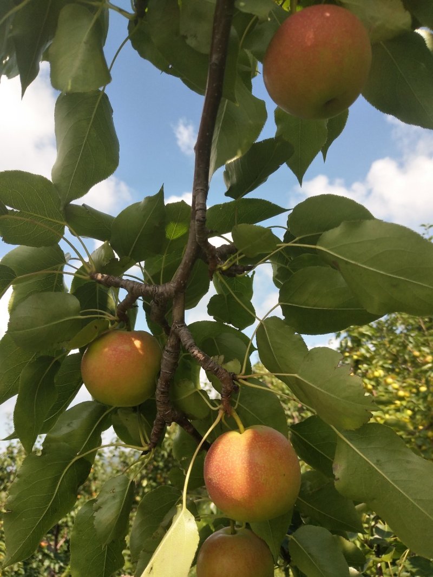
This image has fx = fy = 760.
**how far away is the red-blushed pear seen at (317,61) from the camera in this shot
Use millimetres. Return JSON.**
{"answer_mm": 361}

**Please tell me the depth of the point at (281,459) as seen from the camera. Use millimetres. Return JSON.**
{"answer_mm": 382}

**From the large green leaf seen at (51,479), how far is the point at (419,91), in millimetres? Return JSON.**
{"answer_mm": 307}

